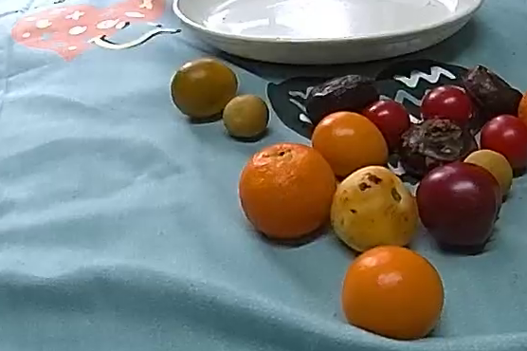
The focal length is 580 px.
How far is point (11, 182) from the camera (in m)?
0.334
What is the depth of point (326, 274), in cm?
25.8
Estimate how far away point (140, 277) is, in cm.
24.6
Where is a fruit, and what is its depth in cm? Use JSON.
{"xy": [394, 289], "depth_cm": 21.2}
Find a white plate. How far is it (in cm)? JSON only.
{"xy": [315, 3], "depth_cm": 48.4}
